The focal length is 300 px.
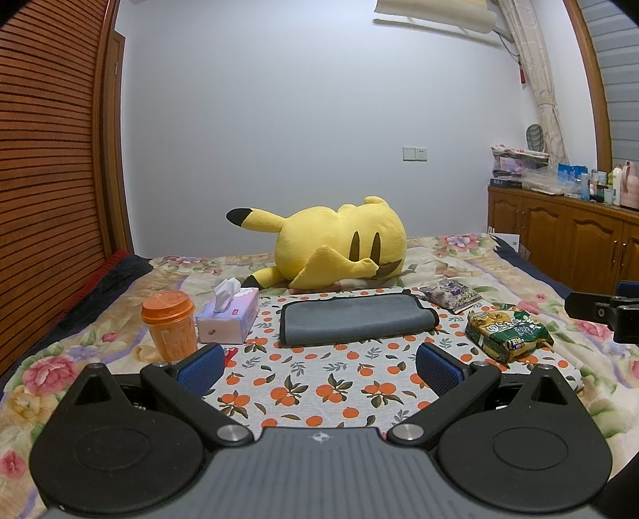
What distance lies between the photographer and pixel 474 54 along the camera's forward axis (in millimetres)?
1536

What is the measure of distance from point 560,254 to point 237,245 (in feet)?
6.477

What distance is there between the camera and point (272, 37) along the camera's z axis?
1.469 meters

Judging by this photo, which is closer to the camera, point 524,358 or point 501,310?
point 524,358

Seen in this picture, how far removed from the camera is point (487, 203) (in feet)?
6.313

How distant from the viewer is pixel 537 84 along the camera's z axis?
1261 mm

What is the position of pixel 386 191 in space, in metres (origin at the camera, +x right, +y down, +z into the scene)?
(0.421, -0.561, 1.865)

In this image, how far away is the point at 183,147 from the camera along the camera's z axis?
1.665 metres

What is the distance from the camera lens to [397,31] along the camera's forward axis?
149.2 centimetres

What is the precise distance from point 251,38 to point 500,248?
1933 millimetres

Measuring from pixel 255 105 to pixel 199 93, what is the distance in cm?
41.0

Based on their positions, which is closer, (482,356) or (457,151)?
(482,356)

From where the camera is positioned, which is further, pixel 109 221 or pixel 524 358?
pixel 109 221

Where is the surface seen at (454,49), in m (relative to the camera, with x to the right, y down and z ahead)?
(0.965, -1.658, 1.533)

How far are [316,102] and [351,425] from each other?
6.046ft

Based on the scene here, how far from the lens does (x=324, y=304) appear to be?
2.228 ft

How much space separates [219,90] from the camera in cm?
156.5
